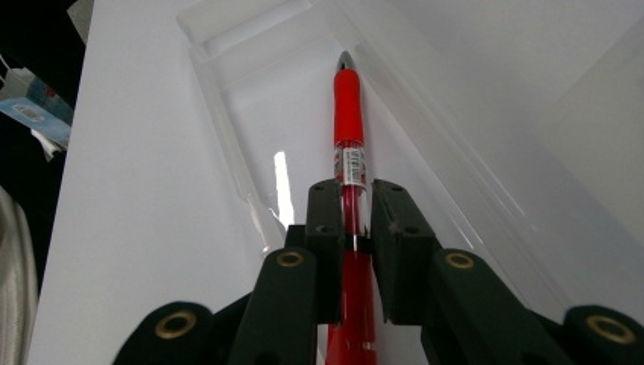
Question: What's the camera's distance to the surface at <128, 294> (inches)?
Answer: It's roughly 5.2 in from the lens.

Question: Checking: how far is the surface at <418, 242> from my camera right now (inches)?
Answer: That's 2.7 in.

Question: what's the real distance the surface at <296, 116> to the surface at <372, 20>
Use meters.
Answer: Roughly 0.065 m in a straight line.

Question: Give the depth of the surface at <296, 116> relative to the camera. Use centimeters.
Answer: Roughly 14.9 cm.

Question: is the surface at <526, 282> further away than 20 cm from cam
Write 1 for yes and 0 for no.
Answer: 0

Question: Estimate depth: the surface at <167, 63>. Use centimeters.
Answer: Maybe 18.4 cm.

